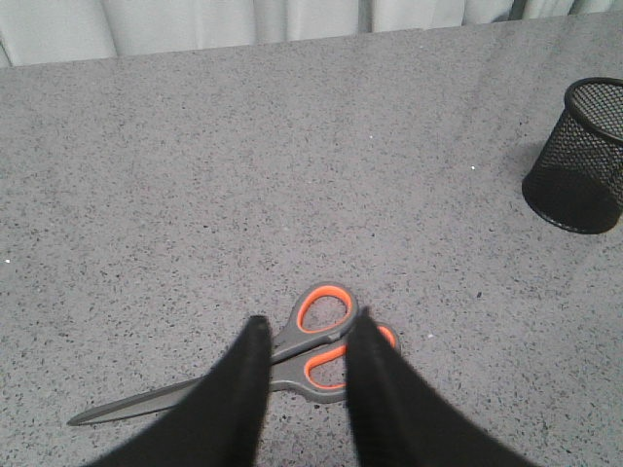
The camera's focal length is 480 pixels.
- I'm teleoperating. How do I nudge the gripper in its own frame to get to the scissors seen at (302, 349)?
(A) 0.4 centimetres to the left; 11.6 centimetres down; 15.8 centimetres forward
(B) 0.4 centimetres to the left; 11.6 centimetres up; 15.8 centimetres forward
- (A)
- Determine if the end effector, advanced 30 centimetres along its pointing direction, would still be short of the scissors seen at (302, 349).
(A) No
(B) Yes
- (A)
